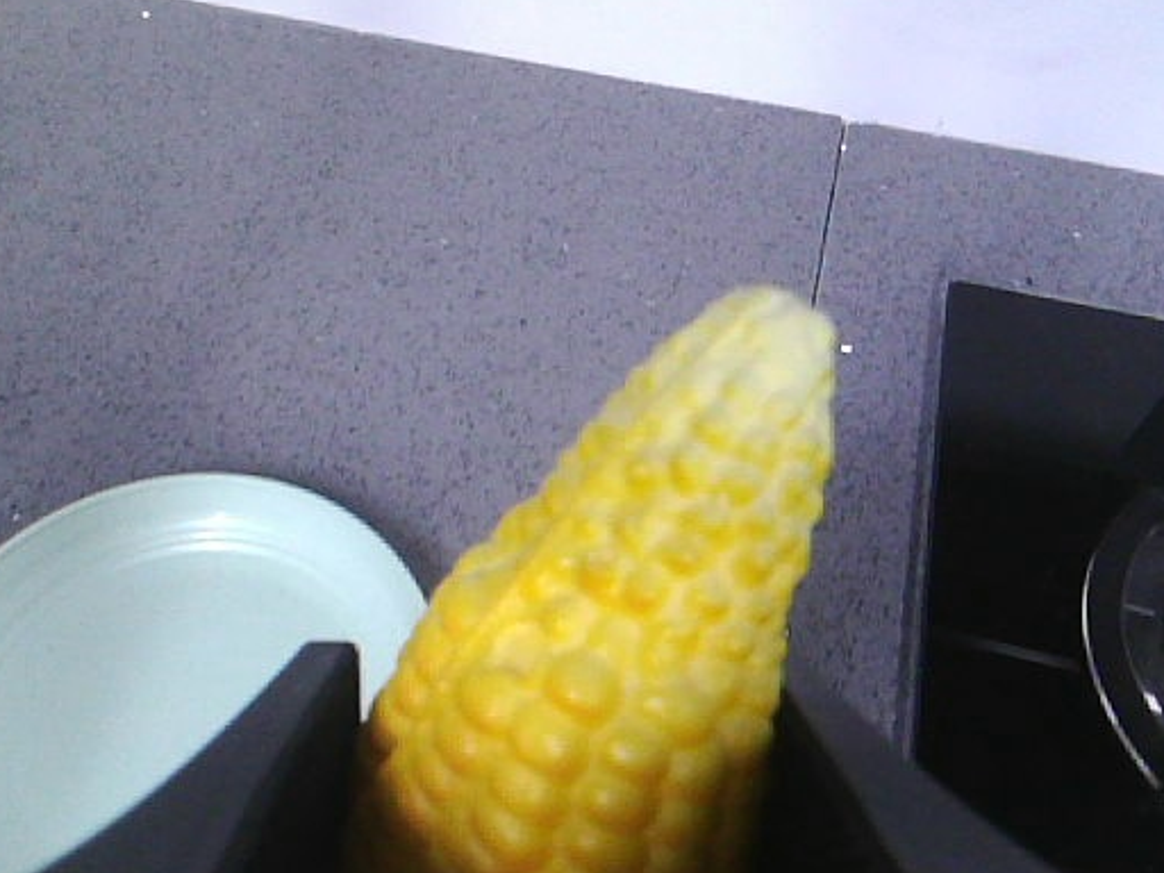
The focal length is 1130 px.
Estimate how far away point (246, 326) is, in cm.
52.8
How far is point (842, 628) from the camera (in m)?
0.44
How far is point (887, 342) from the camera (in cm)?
52.6
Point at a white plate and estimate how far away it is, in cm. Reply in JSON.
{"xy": [121, 628], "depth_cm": 43.1}
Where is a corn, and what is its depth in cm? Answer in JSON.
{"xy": [564, 742], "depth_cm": 9.4}
